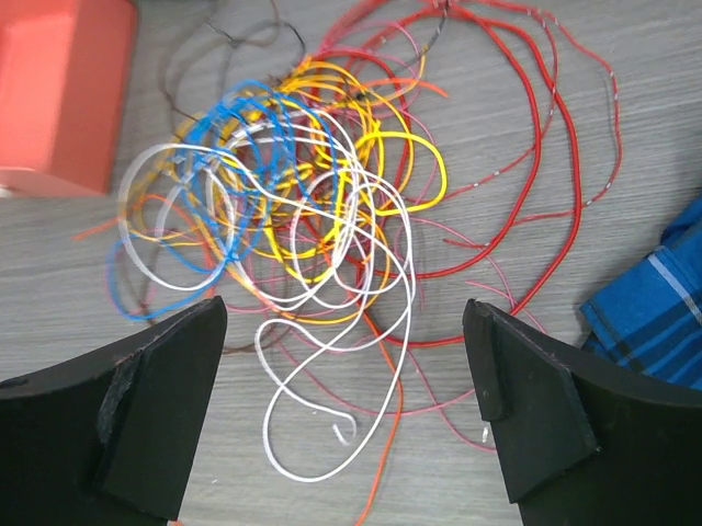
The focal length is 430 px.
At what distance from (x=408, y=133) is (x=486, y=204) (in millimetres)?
73

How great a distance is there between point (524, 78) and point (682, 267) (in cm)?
15.1

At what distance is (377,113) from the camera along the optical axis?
30.8 centimetres

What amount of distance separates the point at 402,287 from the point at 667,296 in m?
0.14

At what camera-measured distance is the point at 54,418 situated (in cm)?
6.5

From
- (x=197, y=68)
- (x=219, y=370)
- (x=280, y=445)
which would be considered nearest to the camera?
(x=280, y=445)

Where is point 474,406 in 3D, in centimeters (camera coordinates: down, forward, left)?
(8.7, 26.0, -7.4)

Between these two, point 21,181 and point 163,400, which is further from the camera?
point 21,181

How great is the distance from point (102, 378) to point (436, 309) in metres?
0.22

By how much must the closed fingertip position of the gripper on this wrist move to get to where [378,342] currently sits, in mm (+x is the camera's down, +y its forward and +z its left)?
(35, 135, -20)

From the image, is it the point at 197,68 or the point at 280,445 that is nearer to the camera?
the point at 280,445

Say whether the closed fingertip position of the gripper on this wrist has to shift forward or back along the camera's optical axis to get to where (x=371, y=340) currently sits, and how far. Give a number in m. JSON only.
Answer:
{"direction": "forward", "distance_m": 0.136}

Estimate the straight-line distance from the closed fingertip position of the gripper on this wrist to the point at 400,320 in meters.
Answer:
0.14

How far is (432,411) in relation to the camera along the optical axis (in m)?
0.27

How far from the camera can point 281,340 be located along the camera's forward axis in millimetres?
306

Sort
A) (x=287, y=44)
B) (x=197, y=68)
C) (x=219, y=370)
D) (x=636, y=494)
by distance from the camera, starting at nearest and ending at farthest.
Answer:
(x=636, y=494) → (x=219, y=370) → (x=287, y=44) → (x=197, y=68)

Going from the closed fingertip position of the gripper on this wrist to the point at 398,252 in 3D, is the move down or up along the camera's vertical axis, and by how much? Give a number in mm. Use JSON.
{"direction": "up", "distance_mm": 25}

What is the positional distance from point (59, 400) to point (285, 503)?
0.26 metres

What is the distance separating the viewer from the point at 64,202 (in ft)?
1.30

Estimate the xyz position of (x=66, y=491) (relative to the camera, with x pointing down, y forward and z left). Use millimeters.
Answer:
(38, 70, 47)

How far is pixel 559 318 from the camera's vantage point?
0.830 feet

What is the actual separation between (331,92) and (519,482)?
29.0 centimetres

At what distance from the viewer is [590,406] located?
0.243ft

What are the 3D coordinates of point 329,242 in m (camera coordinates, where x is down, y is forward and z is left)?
(-0.014, 0.299, 0.016)

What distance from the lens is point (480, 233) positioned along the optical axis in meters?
0.28

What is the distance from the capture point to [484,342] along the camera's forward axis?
0.439 ft

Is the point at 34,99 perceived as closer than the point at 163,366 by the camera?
No
